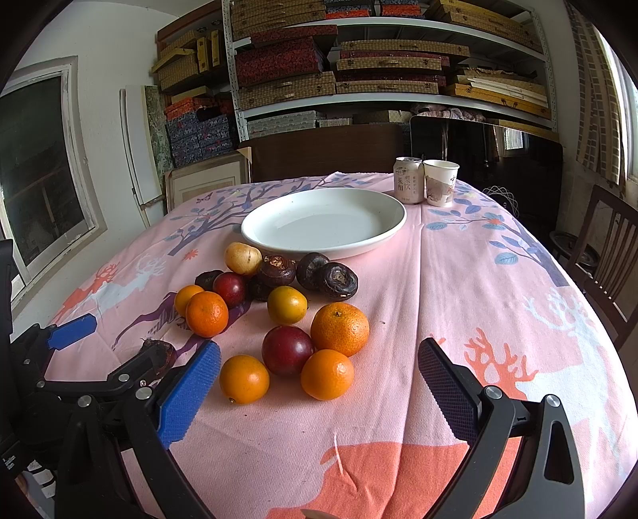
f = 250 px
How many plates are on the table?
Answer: Just one
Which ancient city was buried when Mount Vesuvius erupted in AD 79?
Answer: Pompeii
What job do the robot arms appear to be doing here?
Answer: Probably putting fruit on the plate
How far into the scene is the pink counter at (x=499, y=304), counting from the camera?
Answer: Approximately 20.7 cm
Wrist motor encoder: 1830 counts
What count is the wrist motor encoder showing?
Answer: 1830 counts
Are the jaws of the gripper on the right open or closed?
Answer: Open
Estimate how far from the lens the drink can at (x=408, y=180) is.
Answer: Approximately 43.7 cm
What's the distance from my viewpoint to pixel (x=255, y=341)?
Answer: Approximately 21.9 cm
